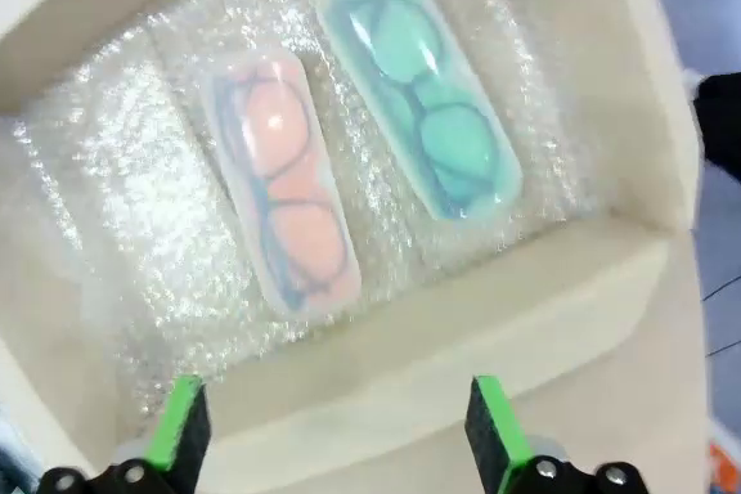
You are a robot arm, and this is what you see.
The pink case near (281, 183) sits 27.9 centimeters from the camera.
The mint case near (422, 93) sits 24.3 centimeters from the camera.
Edge to edge, the pink case near (281, 183) spans 6.5 centimeters.
The maximum extent of the pink case near (281, 183) is roughly 17.4 centimeters.
